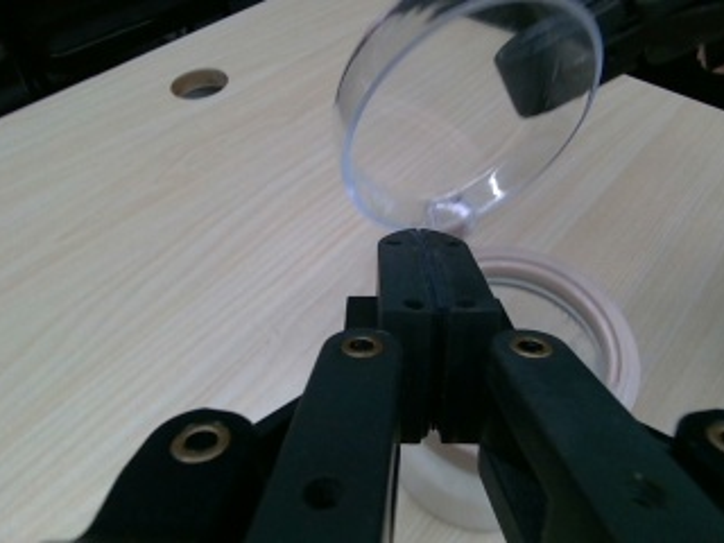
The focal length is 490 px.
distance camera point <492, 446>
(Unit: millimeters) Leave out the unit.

78

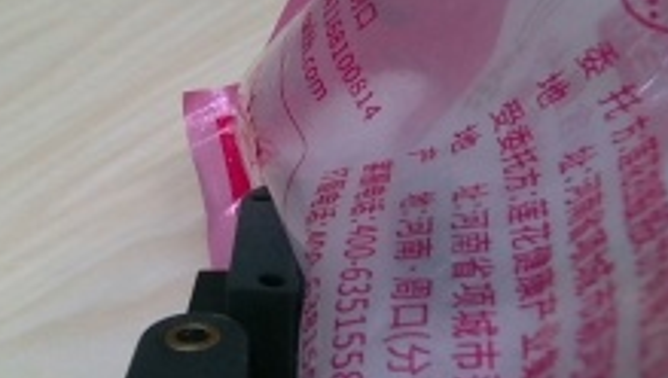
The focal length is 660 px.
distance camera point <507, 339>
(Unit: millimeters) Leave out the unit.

73

